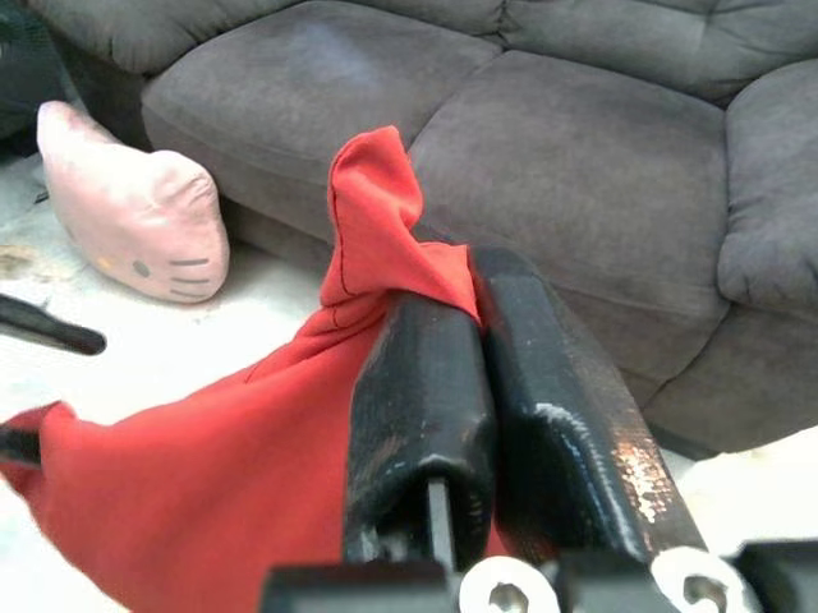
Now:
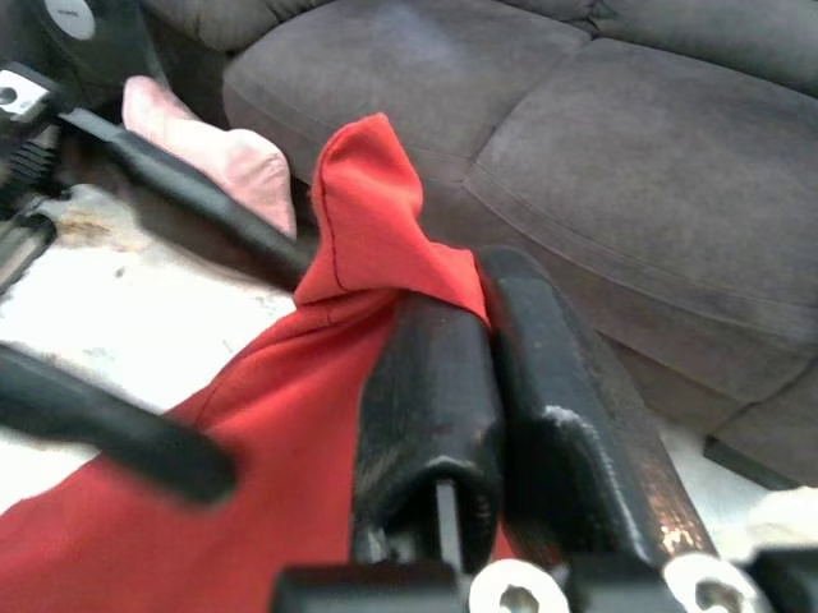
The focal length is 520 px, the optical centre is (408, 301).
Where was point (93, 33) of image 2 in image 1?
[2, 60]
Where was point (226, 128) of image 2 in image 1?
[149, 150]
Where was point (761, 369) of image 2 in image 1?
[669, 347]
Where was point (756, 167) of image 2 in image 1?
[650, 163]
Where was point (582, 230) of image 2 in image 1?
[500, 229]
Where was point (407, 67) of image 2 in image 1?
[325, 83]
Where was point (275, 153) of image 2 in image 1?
[201, 173]
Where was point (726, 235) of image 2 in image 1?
[628, 226]
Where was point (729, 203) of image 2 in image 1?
[629, 196]
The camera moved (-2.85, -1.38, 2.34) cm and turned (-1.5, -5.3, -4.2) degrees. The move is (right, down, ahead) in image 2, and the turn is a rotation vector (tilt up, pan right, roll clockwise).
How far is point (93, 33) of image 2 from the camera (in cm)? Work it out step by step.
Match in image 1: (2, 60)
Lens distortion: small
Corrected for the turn = (2, 60) rotated by (1.5, 5.3, 4.2) degrees = (88, 33)
Shift in x = 88 - 93 = -5 px, too small to triangulate
Depth ~ 107.2 cm
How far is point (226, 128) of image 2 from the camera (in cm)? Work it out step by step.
Match in image 1: (149, 150)
Lens distortion: small
Corrected for the turn = (149, 150) rotated by (1.5, 5.3, 4.2) degrees = (216, 125)
Shift in x = 216 - 226 = -10 px
Pixels from centre = 216 - 408 = -192 px
Depth = (focal length * move right - pixels from centre * move ahead) / shift = (520 * (-2.85) - (-192) * 2.34) / (-10) = (-1482 - (-449.28)) / (-10) = -1032.72 / (-10) = 103.3 cm
